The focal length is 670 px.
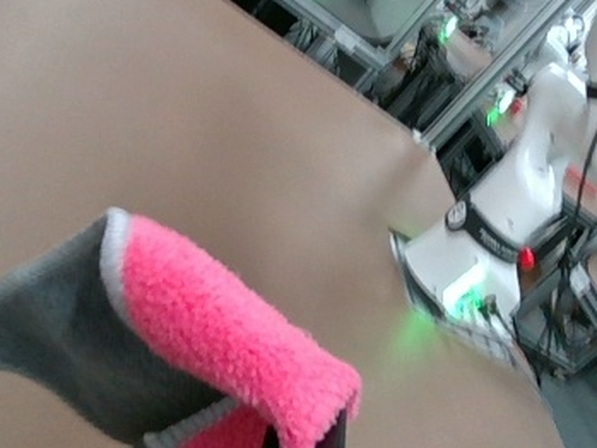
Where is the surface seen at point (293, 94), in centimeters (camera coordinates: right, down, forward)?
(-0.9, -25.8, 131.4)

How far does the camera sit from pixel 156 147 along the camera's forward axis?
835 millimetres

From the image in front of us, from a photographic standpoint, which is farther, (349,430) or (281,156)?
(281,156)

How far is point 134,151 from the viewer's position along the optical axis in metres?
0.793

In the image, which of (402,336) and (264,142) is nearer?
(402,336)

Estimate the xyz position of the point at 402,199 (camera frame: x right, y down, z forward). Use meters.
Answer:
(0.204, -0.049, 1.282)

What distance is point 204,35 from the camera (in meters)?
1.243

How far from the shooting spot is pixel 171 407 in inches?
6.60

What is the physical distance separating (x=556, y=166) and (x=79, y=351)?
0.912m

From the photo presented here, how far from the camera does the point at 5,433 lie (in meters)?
0.455

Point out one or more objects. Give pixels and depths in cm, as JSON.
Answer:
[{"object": "towel", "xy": [200, 344], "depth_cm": 14.7}]

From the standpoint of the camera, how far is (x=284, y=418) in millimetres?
138

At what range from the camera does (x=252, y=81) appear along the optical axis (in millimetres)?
1220

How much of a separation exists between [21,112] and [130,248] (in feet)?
2.035

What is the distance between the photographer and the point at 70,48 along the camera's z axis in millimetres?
876

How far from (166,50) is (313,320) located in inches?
21.41

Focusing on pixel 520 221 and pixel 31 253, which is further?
pixel 520 221

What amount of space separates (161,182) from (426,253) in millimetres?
454
